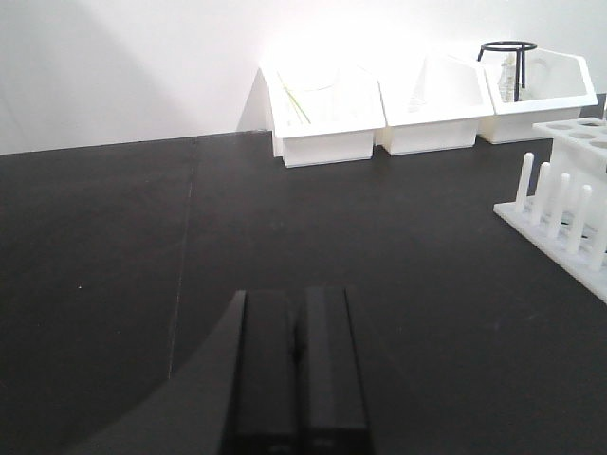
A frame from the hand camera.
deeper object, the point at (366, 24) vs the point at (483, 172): point at (366, 24)
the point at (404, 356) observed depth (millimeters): 338
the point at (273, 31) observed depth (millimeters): 791
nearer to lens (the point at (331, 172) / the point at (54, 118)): point at (331, 172)
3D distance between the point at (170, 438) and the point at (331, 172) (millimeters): 595
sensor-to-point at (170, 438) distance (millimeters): 63
